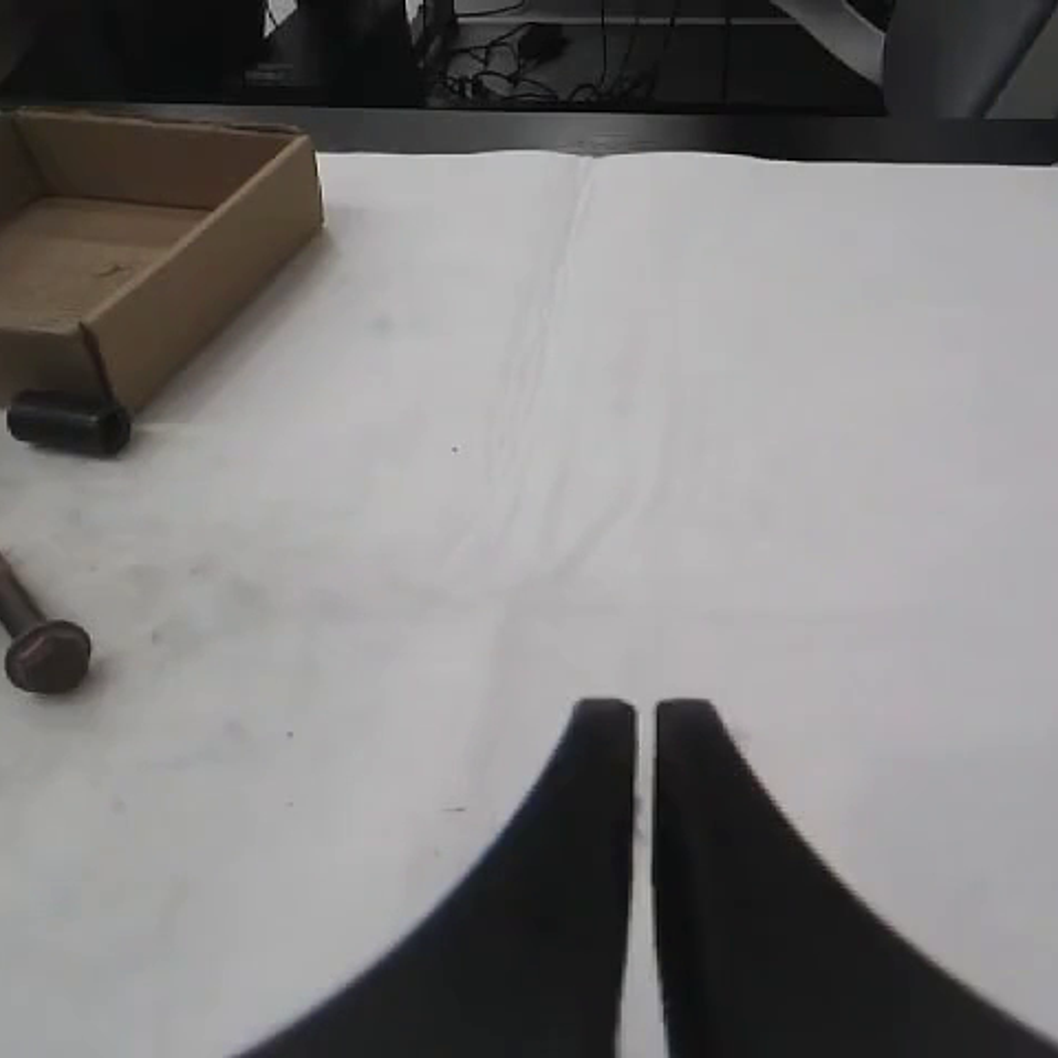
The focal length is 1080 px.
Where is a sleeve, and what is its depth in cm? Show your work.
Pixel: (65, 422)
Endpoints: (66, 452), (72, 395)
Size in pixels = √((72 - 66)² + (452 - 395)²) = 57 px
True size ≈ 1.9 cm
Depth = focal length · true size / size in pixels = 1080 · 1.9 / 57 = 36.0 cm
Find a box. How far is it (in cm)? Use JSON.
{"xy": [208, 232], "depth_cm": 39.9}
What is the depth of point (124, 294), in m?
0.361
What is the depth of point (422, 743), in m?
0.272
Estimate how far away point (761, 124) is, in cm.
56.5
